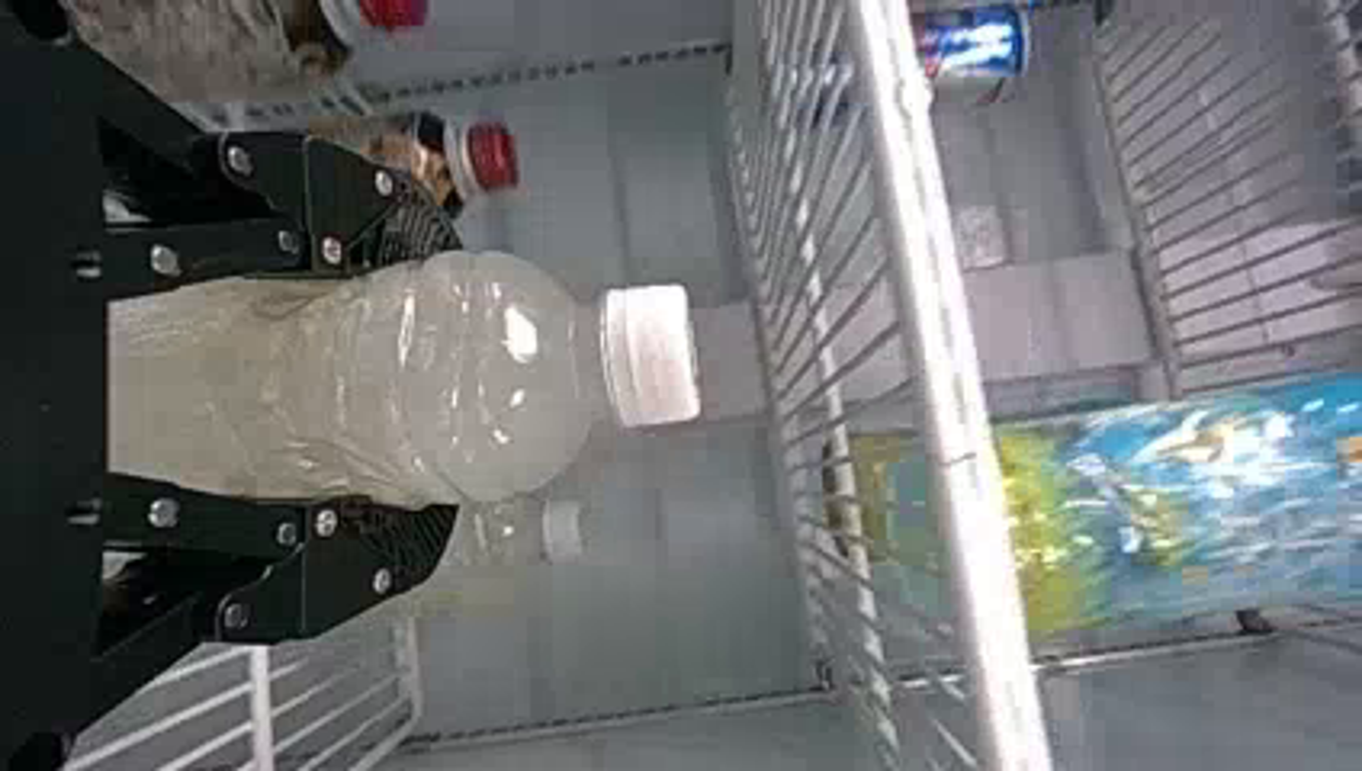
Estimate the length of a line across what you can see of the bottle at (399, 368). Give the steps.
Real size: about 4.9 cm
Opposite edges: (390, 267), (412, 507)
Size in pixels = sqrt((412 - 390)^2 + (507 - 267)^2) = 241 px
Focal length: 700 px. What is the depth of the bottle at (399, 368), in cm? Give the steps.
Depth = focal length * real size / size in pixels = 700 * 4.9 / 241 = 14.2 cm
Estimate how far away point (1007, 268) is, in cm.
50.5
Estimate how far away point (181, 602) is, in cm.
10.8
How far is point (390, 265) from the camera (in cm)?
14.9
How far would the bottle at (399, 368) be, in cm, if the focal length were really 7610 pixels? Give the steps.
Depth = focal length * real size / size in pixels = 7610 * 4.9 / 241 = 154.7 cm
